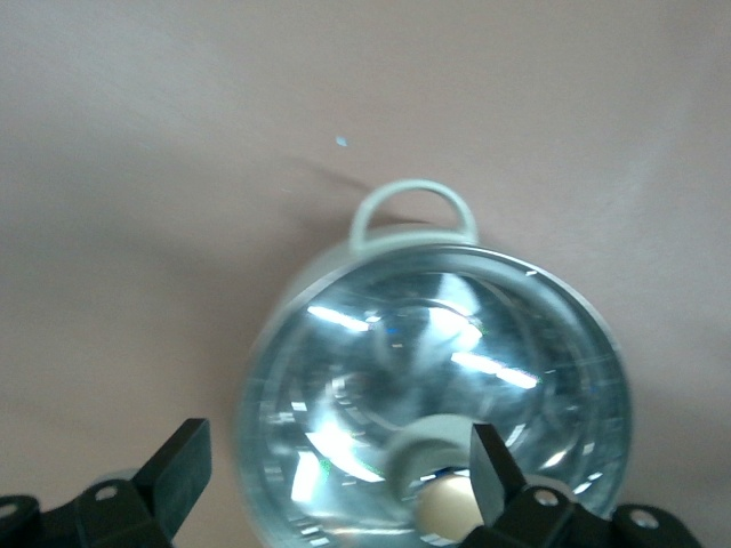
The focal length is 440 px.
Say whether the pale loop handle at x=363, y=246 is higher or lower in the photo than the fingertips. Higher.
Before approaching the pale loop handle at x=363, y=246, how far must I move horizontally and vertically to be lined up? 0.7 cm right / 7.3 cm up.
